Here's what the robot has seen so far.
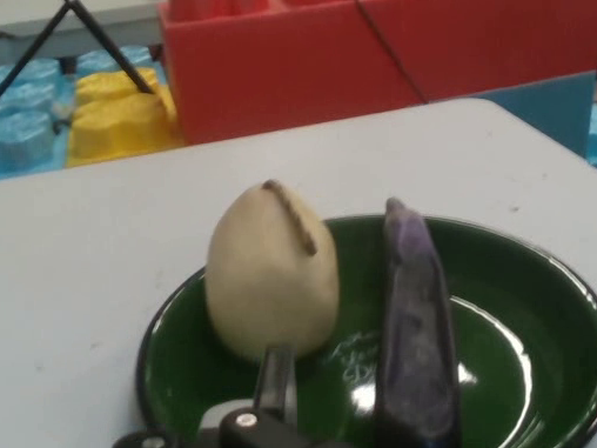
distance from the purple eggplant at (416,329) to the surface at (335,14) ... 0.633 m
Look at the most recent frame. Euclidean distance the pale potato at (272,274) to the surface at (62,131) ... 0.712 m
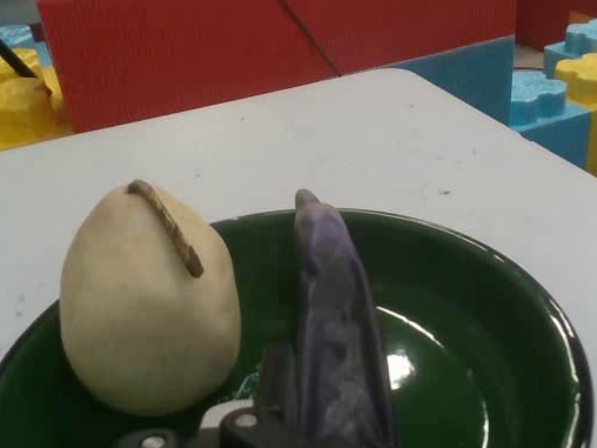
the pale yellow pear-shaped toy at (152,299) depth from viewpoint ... 0.250 m
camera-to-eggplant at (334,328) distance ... 0.268 m
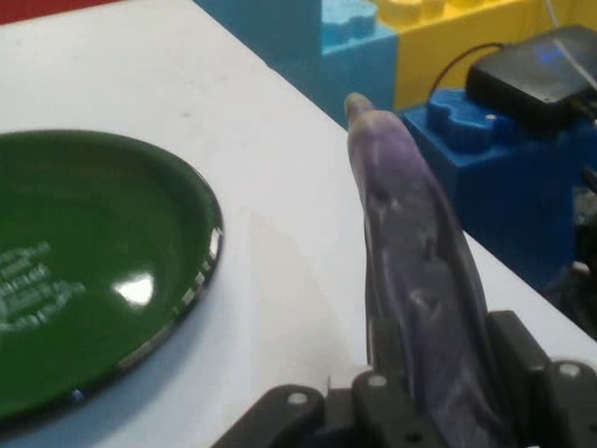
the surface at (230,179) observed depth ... 0.449 m
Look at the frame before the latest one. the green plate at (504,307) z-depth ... 0.294 m
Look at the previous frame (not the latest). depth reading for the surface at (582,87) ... 1.123 m
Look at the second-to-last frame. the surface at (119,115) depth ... 0.819 m
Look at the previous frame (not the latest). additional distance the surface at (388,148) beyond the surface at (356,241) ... 0.139 m
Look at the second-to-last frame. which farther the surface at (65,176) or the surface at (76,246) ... the surface at (65,176)
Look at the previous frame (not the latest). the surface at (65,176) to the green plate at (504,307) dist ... 0.326 m
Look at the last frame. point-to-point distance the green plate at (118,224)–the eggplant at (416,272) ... 0.258 m
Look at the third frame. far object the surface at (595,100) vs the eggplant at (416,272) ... the surface at (595,100)
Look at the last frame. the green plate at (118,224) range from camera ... 0.406 m
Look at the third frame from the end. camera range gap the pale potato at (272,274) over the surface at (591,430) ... 0.053 m
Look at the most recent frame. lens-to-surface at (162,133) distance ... 0.492 m
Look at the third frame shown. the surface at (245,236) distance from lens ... 0.403 m
